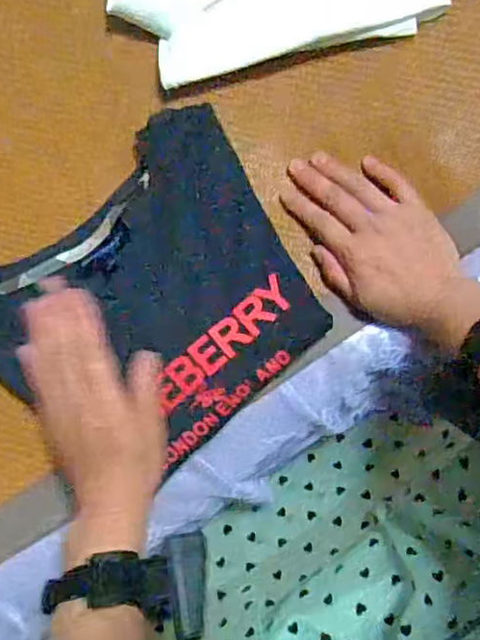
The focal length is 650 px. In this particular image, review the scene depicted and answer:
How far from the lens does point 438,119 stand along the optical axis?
1.680 feet

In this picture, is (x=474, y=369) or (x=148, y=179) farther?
(x=148, y=179)

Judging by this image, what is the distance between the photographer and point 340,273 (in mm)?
512

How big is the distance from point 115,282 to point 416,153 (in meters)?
0.261

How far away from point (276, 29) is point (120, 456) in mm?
349

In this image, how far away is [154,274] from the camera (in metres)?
0.520

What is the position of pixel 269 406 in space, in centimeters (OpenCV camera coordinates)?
(2.6, 7.1, 52.9)

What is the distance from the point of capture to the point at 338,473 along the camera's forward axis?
0.655 meters

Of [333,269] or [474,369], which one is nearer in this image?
[474,369]

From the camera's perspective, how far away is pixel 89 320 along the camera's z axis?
0.467m

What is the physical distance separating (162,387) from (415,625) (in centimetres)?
27.6

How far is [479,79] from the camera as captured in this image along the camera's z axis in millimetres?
499

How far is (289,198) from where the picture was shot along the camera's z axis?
0.532 m

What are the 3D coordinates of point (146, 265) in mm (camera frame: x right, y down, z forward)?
(-70, -42, 523)

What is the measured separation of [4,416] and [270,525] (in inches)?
11.01

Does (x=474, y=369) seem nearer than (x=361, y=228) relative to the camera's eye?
Yes

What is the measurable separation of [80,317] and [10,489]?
186mm

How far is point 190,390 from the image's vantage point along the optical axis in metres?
0.506

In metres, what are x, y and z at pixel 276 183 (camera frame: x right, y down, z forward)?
(0.032, -0.111, 0.536)

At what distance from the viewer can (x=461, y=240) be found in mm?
508

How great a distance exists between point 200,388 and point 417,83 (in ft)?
0.977
